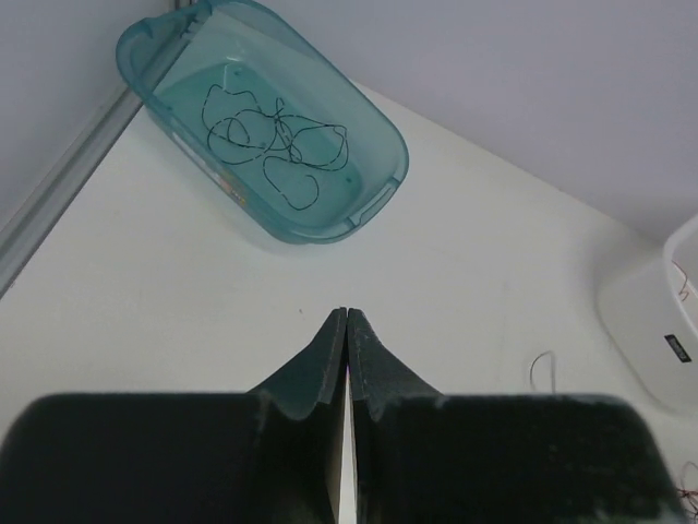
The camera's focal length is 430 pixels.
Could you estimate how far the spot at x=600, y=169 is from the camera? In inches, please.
Maybe 29.7 inches.

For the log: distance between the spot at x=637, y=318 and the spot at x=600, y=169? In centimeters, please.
It comes to 28.1 centimeters.

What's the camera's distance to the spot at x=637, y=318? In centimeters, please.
Roughly 64.8 centimeters from the viewpoint.

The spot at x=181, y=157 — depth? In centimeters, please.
Depth: 57.7 centimeters.

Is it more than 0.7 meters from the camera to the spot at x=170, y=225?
No

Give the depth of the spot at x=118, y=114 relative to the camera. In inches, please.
22.8 inches, roughly.

